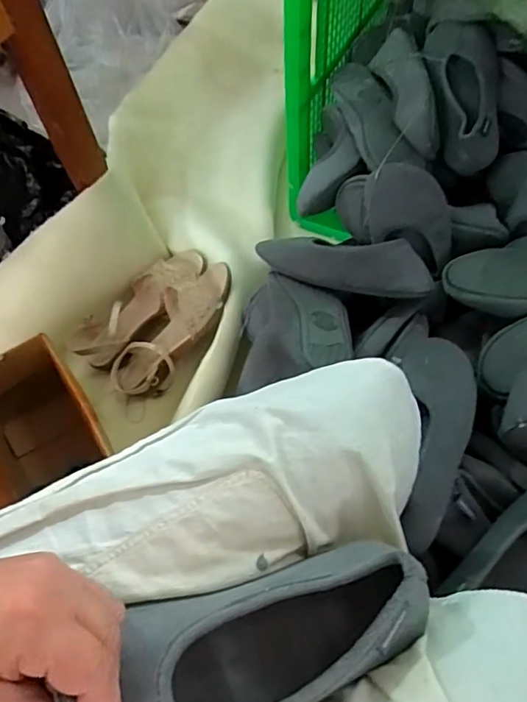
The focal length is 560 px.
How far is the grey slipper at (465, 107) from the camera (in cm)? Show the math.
Edges: (449, 20), (478, 172)
Real span across the view ≈ 21.6 cm
Span in the image = sqrt((478 - 449)^2 + (172 - 20)^2) = 155 px
Distance = focal length * real span / span in the image = 560 * 21.6 / 155 = 78.0 cm
